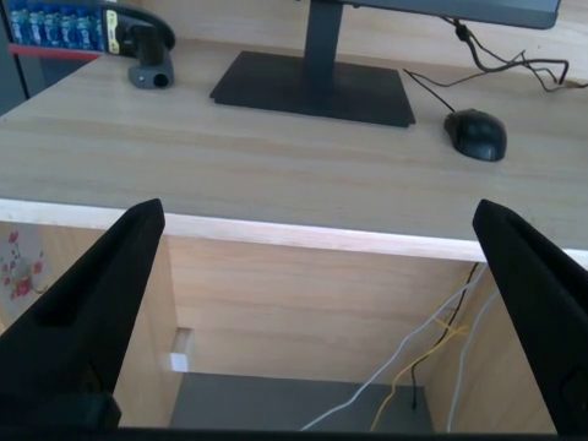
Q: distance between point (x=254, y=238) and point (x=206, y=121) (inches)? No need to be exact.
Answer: 6 inches
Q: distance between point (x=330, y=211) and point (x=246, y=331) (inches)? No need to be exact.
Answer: 32 inches
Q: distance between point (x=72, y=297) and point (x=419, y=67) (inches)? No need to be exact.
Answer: 25 inches
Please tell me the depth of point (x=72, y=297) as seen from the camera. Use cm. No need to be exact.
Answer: 9 centimetres
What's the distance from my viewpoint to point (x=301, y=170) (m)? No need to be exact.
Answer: 0.32 metres
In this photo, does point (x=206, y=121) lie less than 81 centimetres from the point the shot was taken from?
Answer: yep
